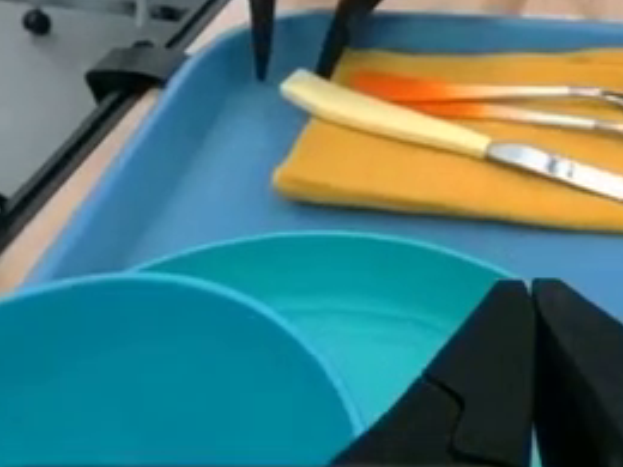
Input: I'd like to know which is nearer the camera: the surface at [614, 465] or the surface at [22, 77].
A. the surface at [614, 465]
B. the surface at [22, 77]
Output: A. the surface at [614, 465]
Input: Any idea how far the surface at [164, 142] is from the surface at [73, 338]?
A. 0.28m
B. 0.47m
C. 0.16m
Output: C. 0.16m
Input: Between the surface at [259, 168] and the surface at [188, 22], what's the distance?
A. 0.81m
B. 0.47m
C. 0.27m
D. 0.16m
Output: D. 0.16m
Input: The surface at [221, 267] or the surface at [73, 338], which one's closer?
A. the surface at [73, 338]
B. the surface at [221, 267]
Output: A. the surface at [73, 338]
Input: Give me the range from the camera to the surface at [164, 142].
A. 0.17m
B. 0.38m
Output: B. 0.38m
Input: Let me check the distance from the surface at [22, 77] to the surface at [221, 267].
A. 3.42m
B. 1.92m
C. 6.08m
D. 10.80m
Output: B. 1.92m
